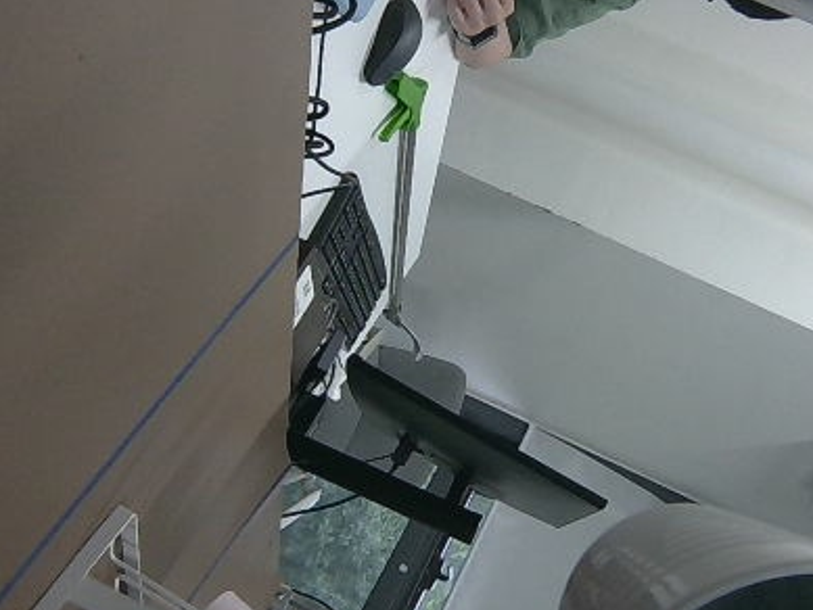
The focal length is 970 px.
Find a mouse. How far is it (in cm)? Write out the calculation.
Position in the image: (396, 44)
Edge pixels: (380, 85), (411, 0)
Size in the image = √((411 − 380)² + (85 − 0)²) = 90 px
True size ≈ 10.2 cm
Distance from the camera = focal length × true size / size in the image = 970 × 10.2 / 90 = 109.9 cm
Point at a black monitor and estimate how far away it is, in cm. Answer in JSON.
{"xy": [492, 464], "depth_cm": 109.4}
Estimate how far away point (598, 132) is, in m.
2.641
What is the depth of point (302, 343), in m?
1.111
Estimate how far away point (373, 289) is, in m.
1.536
